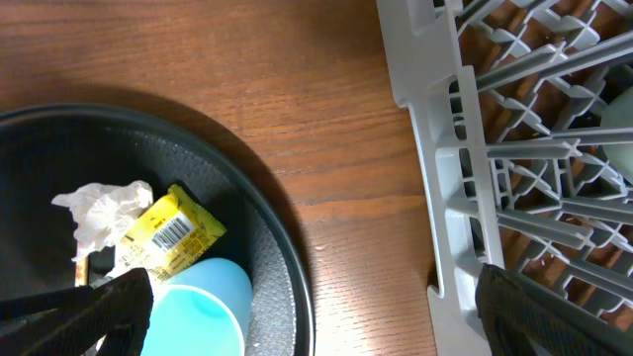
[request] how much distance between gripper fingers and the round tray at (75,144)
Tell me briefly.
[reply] The round tray lies roughly 26 cm from the fingertips.
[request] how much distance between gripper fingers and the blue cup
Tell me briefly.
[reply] The blue cup lies roughly 21 cm from the fingertips.
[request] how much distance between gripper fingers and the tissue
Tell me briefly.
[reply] The tissue lies roughly 20 cm from the fingertips.
